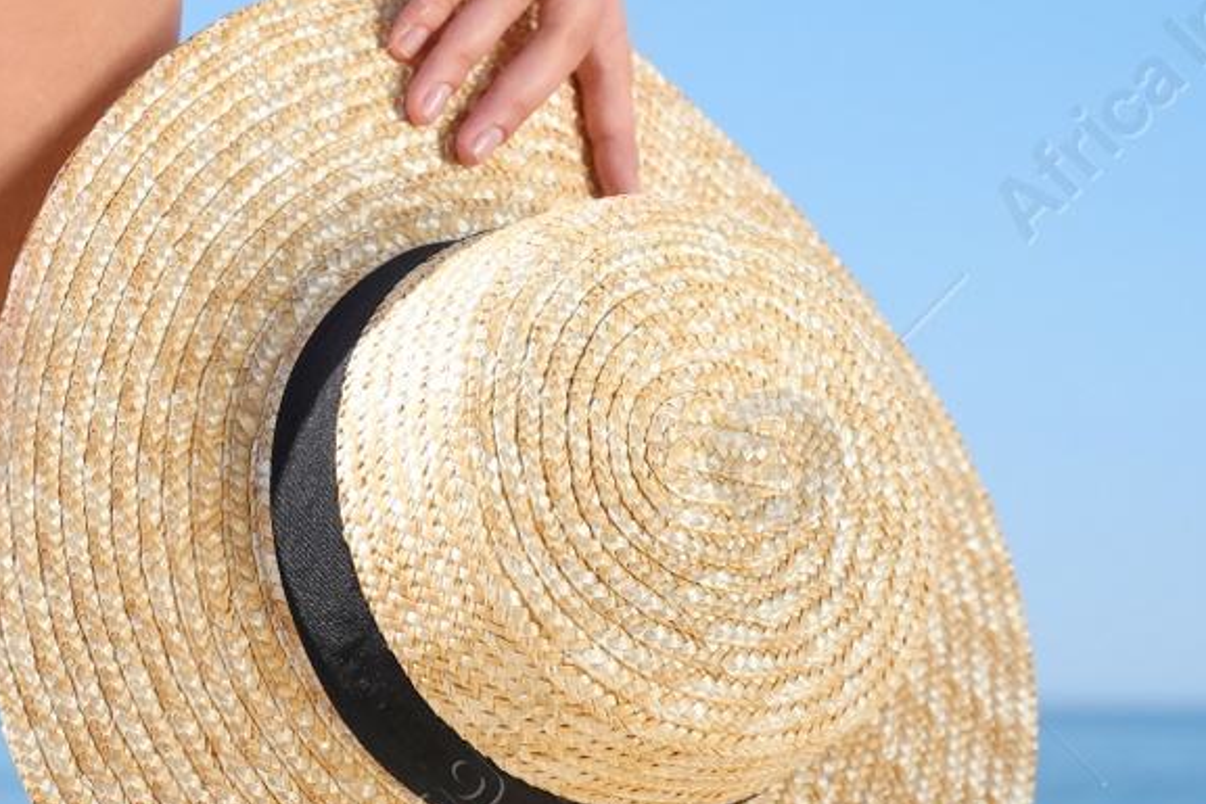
**What's the depth to the hat crown? Measure in cm.**
It's 99.0 centimetres away.

**What's the camera's distance to the spot at pixel [306, 159]? Measure in cm.**
About 101.8 centimetres.

**Estimate the true distance between the spot at pixel [187, 679] and the hat crown at [638, 504]. Measure in cm.**
Estimated: 13.8 centimetres.

**the depth at the spot at pixel [3, 278]? Measure in cm.**
Somewhere near 93.6 centimetres.

**What's the camera depth reading for the spot at pixel [519, 86]? Measure in cm.**
Roughly 104.0 centimetres from the viewpoint.

**From this vantage point, how far off is the spot at pixel [187, 679]? Measure in cm.**
Close to 97.3 centimetres.

